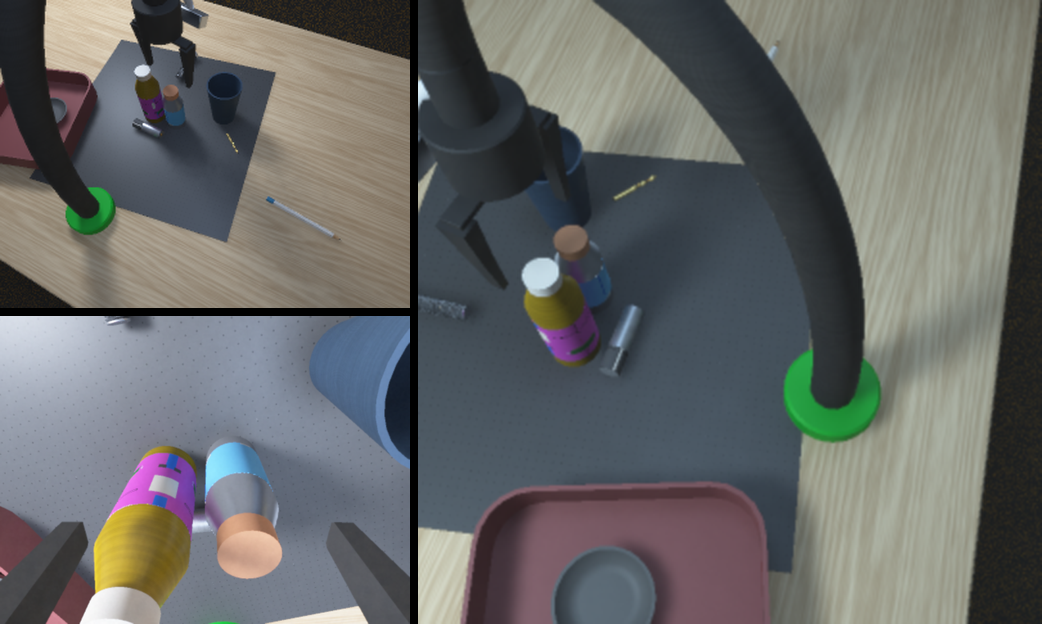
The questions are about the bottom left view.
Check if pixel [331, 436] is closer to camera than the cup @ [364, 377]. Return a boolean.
False

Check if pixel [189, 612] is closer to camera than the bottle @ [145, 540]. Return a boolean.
False

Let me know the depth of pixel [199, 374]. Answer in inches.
7.3 inches

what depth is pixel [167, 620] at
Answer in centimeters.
31.3 centimeters

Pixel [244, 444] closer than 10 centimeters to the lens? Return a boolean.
False

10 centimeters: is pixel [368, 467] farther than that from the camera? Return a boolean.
True

